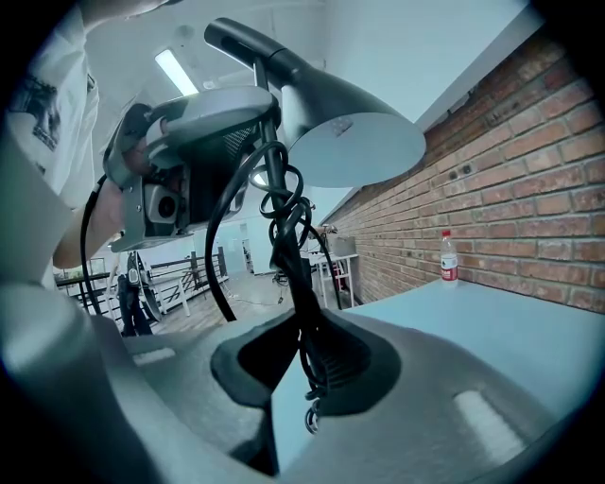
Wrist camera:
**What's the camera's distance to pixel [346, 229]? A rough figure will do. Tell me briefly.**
Its depth is about 2.07m.

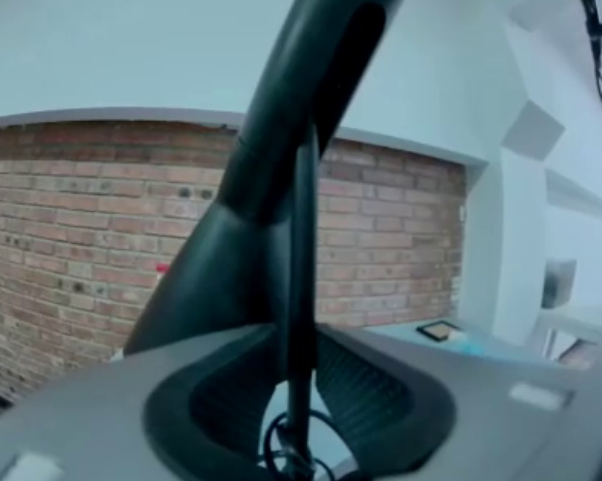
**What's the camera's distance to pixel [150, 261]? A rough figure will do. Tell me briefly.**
Its depth is about 0.66m.

